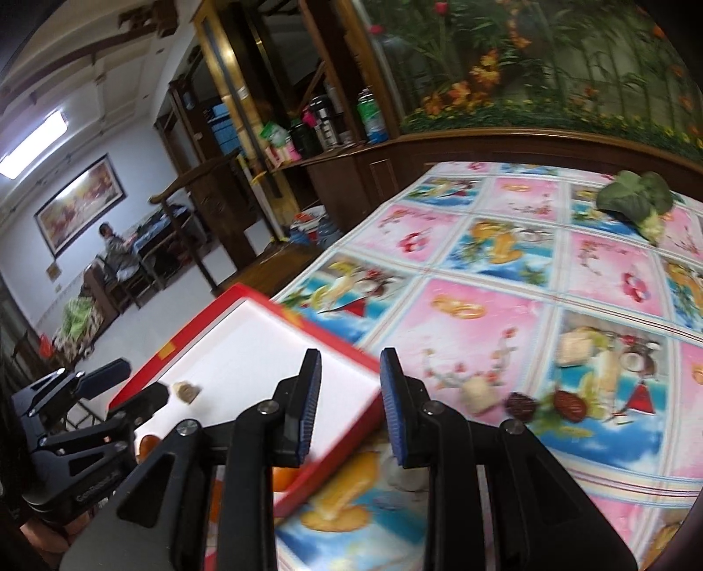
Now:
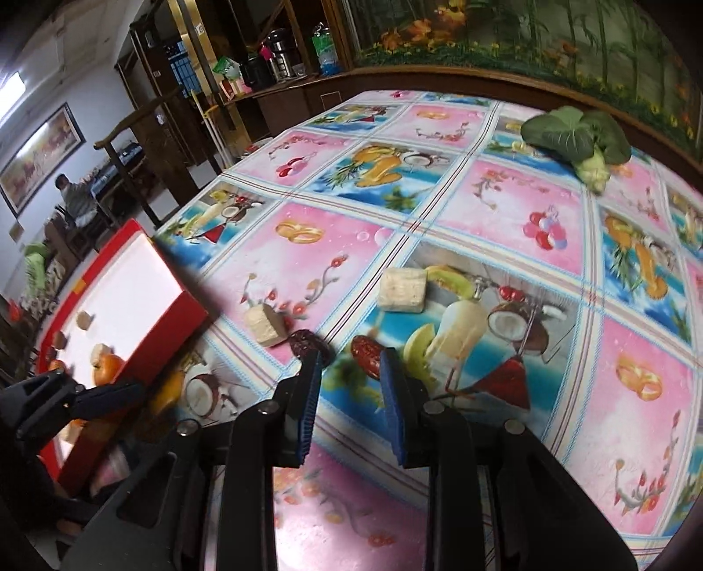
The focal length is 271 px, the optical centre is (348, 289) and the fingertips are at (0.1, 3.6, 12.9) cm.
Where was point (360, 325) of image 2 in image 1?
[547, 381]
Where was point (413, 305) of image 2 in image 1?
[584, 359]
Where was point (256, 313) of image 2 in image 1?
[479, 387]
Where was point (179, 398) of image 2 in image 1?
[375, 479]
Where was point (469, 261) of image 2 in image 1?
[599, 321]
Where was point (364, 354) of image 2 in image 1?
[566, 404]
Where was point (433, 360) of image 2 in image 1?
[600, 396]
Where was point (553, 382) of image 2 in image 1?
[663, 391]
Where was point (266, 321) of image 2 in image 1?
[488, 392]
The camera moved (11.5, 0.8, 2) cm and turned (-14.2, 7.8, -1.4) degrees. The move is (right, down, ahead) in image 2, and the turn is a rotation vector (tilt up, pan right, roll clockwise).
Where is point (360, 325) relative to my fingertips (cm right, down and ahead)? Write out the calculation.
In image 1: (547, 381)
Lens distortion: too large to triangulate
Estimated depth ≈ 16.2 cm
Right of the camera = (x − centre x) × depth ÷ focal length = (360 − 348) × 16.2 ÷ 271 = 0.7 cm
Down from the camera = (y − centre y) × depth ÷ focal length = (325 − 289) × 16.2 ÷ 271 = 2.2 cm
Offset = (right, down, depth) − fingertips = (0.7, 2.2, 16.2) − (0.1, 3.6, 12.9) = (0.6, -1.4, 3.3) cm
Between the fingers? no
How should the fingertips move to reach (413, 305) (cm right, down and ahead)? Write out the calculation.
In image 1: (584, 359)
Lens distortion: too large to triangulate
Estimated depth ≈ 14.6 cm
Right of the camera = (x − centre x) × depth ÷ focal length = (413 − 348) × 14.6 ÷ 271 = 3.5 cm
Down from the camera = (y − centre y) × depth ÷ focal length = (305 − 289) × 14.6 ÷ 271 = 0.9 cm
Offset = (right, down, depth) − fingertips = (3.5, 0.9, 14.6) − (0.1, 3.6, 12.9) = (3.4, -2.7, 1.7) cm
Between the fingers? no
